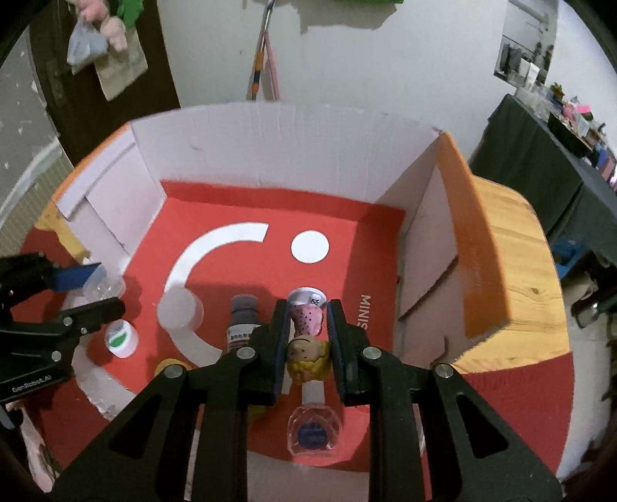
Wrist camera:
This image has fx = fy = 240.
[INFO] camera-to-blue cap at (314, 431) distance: 105 millimetres
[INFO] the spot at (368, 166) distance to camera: 168 millimetres
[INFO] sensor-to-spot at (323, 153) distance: 170 millimetres
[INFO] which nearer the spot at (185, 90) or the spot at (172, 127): The spot at (172, 127)
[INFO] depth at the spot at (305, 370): 84 millimetres
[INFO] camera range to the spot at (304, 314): 107 millimetres
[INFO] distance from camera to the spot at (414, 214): 186 millimetres
